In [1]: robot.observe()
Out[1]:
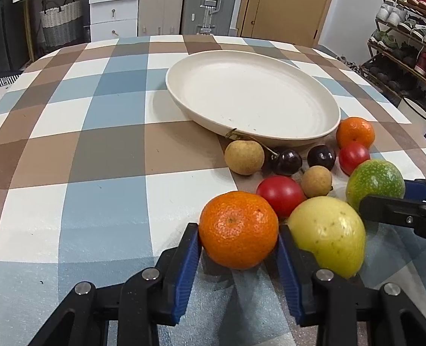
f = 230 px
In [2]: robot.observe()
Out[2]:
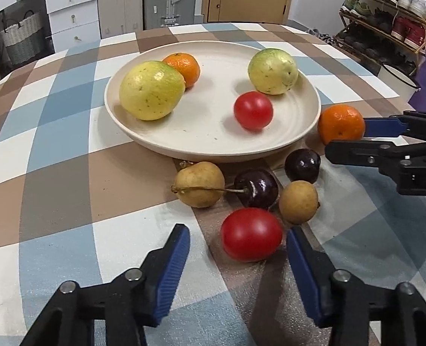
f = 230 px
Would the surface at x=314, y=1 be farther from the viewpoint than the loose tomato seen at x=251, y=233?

yes

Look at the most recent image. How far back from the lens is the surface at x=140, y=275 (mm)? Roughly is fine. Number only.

78

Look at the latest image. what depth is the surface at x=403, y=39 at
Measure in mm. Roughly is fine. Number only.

982

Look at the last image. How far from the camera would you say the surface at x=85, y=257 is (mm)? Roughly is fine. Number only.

139

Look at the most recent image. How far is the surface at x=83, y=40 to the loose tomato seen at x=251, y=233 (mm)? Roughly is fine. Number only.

2133

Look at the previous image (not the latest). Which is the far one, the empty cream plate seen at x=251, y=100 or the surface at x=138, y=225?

empty cream plate seen at x=251, y=100

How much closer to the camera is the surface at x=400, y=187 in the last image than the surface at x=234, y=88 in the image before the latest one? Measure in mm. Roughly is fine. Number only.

192

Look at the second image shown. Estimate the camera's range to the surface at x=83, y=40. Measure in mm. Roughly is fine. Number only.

1513

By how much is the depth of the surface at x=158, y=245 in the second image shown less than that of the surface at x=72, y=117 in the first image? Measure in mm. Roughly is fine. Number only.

96

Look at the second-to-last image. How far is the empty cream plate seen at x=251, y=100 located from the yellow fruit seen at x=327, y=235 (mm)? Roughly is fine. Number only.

226

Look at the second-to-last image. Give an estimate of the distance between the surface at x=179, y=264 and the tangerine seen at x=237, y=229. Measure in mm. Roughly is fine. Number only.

37

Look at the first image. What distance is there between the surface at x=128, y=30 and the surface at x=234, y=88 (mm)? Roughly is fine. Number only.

1900

